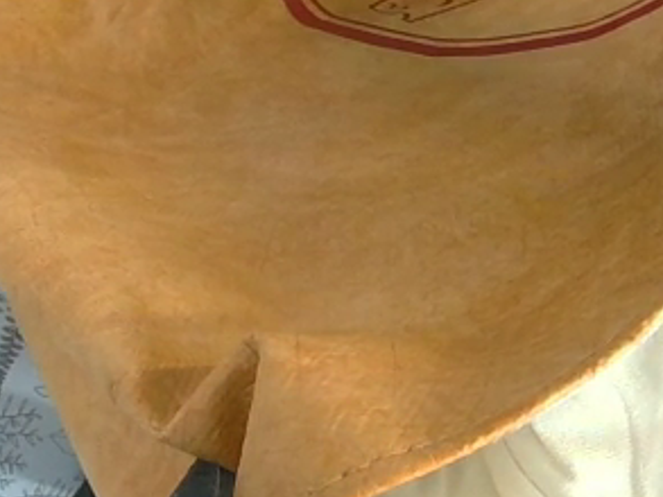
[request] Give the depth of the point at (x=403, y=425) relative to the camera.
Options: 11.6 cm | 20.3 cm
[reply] 11.6 cm
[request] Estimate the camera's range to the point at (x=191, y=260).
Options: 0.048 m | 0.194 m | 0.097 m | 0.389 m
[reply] 0.194 m
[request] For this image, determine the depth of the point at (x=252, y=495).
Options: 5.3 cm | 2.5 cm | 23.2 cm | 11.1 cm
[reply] 11.1 cm
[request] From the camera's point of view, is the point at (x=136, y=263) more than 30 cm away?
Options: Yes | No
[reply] No
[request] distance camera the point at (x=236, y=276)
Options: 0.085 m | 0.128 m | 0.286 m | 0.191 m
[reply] 0.191 m
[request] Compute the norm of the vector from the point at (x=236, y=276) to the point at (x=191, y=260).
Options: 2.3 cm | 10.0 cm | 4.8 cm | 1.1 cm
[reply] 1.1 cm
